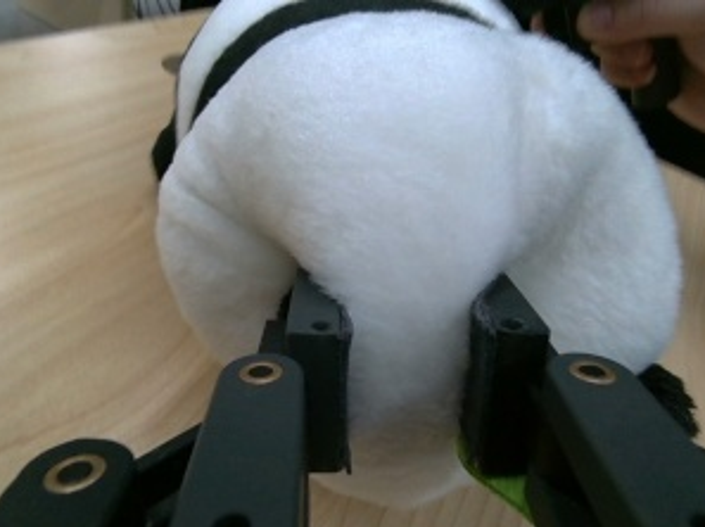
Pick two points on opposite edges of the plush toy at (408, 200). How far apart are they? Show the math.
True span ≈ 10.2 cm
Endpoints: (198, 335), (598, 79)
Span in the image = √((598 − 198)² + (335 − 79)²) = 475 px
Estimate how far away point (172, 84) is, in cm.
35.1
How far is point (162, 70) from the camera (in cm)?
36.4
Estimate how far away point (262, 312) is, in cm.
11.4
